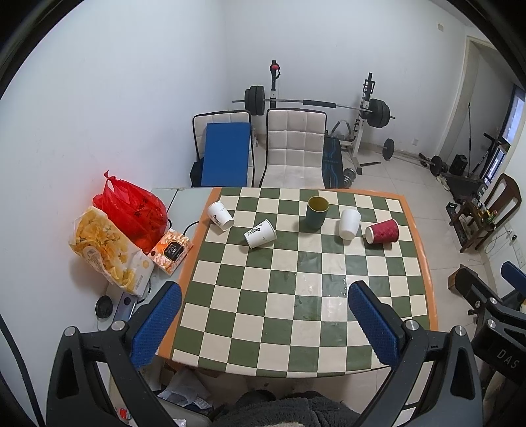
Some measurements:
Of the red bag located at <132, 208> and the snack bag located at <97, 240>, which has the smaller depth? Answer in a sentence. The closer one is the snack bag.
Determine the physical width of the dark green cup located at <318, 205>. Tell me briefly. Something like 2.6 inches.
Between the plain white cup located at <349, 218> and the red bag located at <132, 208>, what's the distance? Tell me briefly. Somewhere around 28.4 inches.
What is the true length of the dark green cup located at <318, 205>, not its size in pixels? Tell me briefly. Around 4.6 inches long.
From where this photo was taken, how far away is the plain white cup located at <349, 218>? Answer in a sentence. The camera is 25.0 inches from the plain white cup located at <349, 218>.
